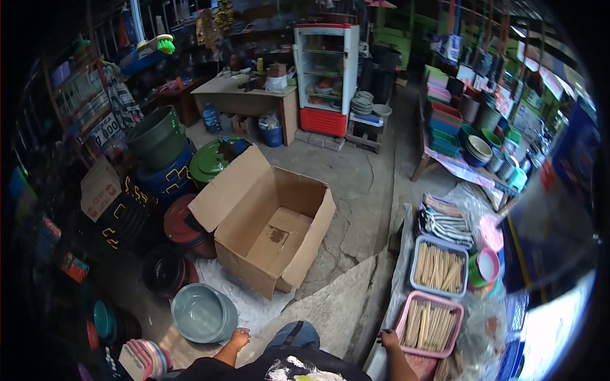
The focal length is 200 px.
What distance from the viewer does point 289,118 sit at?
2.100 m

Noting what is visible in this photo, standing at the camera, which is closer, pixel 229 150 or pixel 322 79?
pixel 229 150

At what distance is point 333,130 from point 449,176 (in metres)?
1.499

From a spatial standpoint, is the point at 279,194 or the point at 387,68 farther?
the point at 387,68

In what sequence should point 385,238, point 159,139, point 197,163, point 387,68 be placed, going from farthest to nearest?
point 387,68 → point 385,238 → point 197,163 → point 159,139

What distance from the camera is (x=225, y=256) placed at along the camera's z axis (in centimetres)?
104.8

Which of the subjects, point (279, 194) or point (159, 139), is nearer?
point (159, 139)

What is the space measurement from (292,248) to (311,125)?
1423 millimetres

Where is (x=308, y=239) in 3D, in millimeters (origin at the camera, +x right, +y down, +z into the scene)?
(13, 254, 1047)

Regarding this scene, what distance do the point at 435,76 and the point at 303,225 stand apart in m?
2.511

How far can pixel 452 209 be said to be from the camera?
3.250 ft

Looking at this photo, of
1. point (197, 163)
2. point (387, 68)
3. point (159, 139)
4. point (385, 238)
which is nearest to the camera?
point (159, 139)

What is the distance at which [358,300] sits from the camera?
50.11 inches

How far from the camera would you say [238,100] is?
2.100 meters

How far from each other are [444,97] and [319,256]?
240.4 centimetres

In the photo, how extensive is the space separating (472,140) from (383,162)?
3.682 ft

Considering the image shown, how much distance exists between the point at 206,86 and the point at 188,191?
158.7cm

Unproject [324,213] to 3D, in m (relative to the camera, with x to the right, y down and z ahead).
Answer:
(0.110, 0.128, 1.202)

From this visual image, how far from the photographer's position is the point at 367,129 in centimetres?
232.4

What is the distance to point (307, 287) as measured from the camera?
136.1 centimetres

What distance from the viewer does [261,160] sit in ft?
4.223

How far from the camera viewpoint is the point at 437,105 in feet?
5.119

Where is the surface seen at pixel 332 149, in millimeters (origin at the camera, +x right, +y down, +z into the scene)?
(308, -512, 2283)
